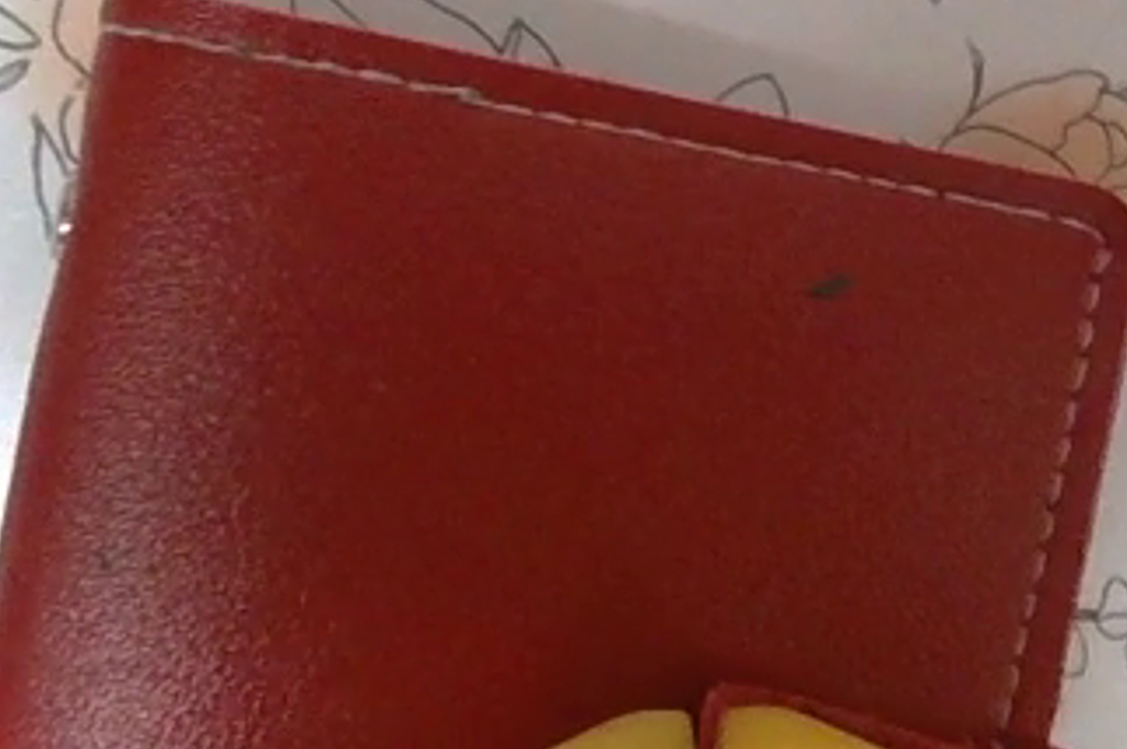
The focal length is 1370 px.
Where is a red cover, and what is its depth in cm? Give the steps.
Pixel: (488, 407)
Endpoints: (5, 538), (1047, 738)
Span in pixels = √((1047 − 5)² + (738 − 538)²) = 1061 px
True span ≈ 7.9 cm
Depth = focal length × true span ÷ span in pixels = 1370 × 7.9 ÷ 1061 = 10.2 cm
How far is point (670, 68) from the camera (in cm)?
10.7
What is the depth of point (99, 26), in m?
0.104
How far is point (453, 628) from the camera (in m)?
0.099
